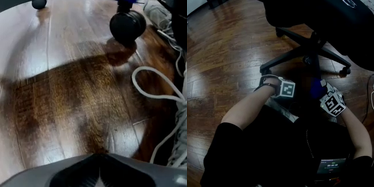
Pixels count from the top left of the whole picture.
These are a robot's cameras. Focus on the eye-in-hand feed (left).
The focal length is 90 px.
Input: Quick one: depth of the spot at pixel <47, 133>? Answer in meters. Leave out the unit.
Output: 0.100
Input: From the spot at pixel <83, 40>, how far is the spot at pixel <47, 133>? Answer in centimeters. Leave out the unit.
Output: 17.8
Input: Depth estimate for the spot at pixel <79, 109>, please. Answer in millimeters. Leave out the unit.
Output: 114
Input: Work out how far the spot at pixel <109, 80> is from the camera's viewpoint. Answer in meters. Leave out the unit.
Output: 0.132
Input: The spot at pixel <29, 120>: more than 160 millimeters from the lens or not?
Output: no
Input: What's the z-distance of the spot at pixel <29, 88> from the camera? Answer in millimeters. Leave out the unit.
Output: 125
